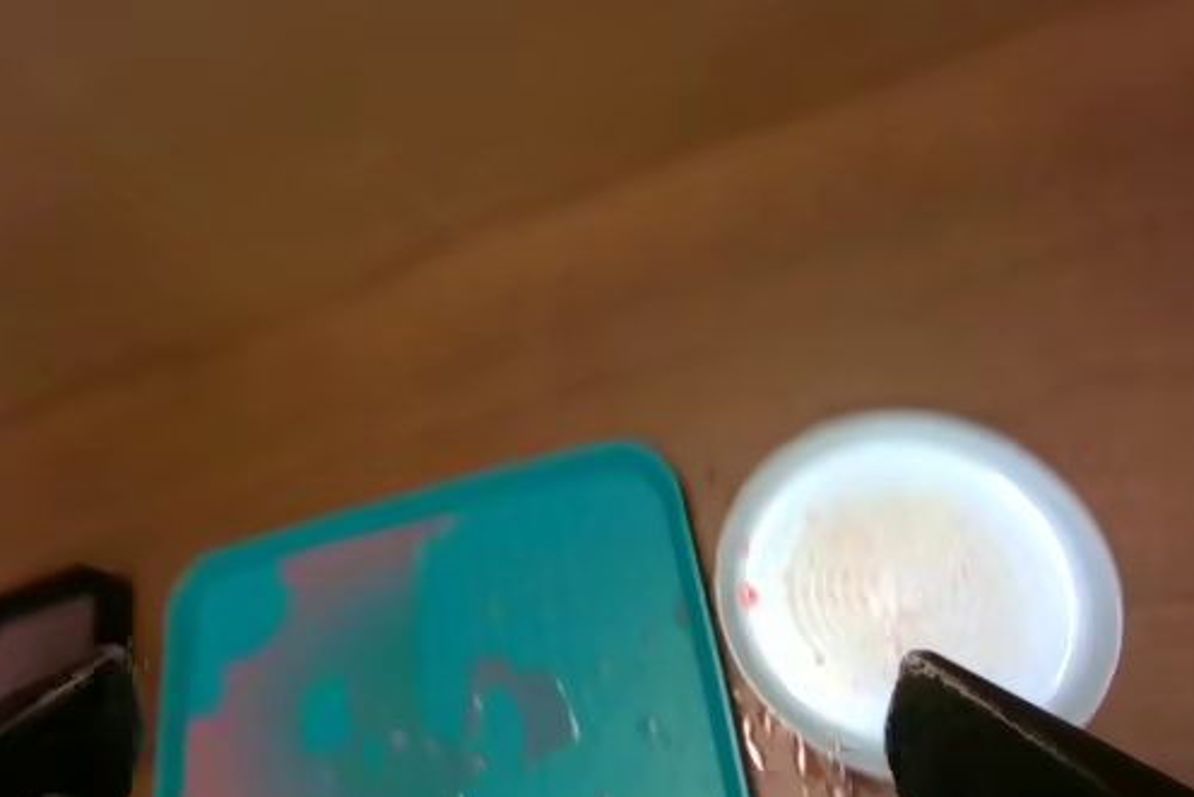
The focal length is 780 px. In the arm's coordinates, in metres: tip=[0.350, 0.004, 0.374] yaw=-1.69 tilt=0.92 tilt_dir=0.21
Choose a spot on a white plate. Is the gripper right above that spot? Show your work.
White plate: pixel (911, 542)
Where the gripper would land: (793, 749)
Error right in the picture ≈ 0.075 m
Error up in the picture ≈ 0.103 m
Picture right, in the arm's axes = (cos(yaw), sin(yaw)) = (cos(-1.69), sin(-1.69)) = (-0.119, -0.993)
Picture up, in the arm's axes = (-sin(yaw), cos(yaw)) = (0.993, -0.119)
Move = error right × picture right + error up × picture up = 0.075 × (-0.119, -0.993) + 0.103 × (0.993, -0.119) = (0.093, -0.087) m
Goal = tip + move = (0.350, 0.004) + (0.093, -0.087) = (0.443, -0.083) m
Length of the move = √(0.093² + (-0.087)²) = 0.127 m
Lined up (within 0.02 m)? 0.127 ≥ 0.02, so no
